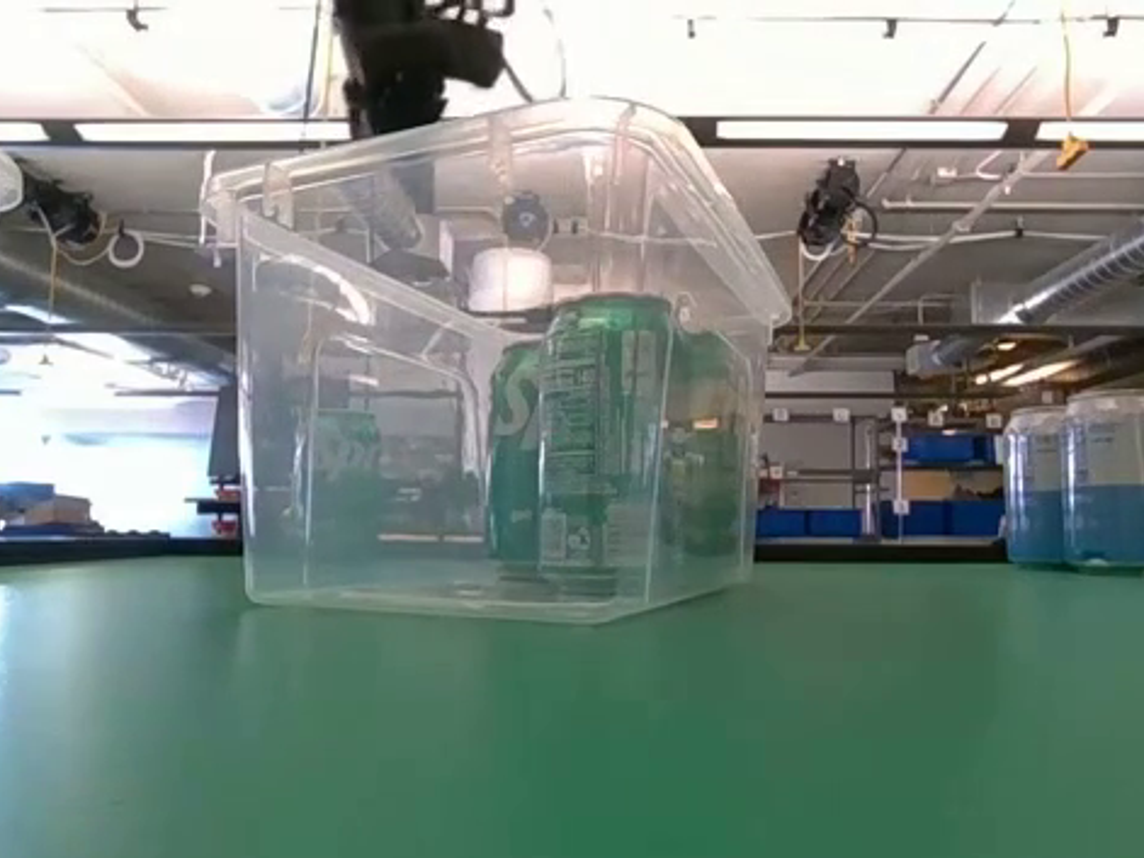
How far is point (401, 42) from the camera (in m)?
0.475
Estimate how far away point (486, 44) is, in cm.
56.0
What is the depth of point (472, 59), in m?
0.557
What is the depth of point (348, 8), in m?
0.526
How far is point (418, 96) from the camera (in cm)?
53.7
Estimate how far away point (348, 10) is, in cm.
52.9
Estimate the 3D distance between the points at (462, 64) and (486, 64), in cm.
7.8
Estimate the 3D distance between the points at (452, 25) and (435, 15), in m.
0.013
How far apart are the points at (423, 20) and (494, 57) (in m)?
0.052
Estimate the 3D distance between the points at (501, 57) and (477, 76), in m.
0.029
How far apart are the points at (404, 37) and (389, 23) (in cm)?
7.1
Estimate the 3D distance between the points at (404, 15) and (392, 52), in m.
0.083
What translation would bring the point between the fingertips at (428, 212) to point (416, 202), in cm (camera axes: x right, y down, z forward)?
-0.6, -0.4, -1.0
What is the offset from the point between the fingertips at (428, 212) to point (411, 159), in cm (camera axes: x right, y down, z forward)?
-0.7, -3.1, -2.3
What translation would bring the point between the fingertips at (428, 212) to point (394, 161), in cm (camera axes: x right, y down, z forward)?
-1.8, -2.8, -2.8
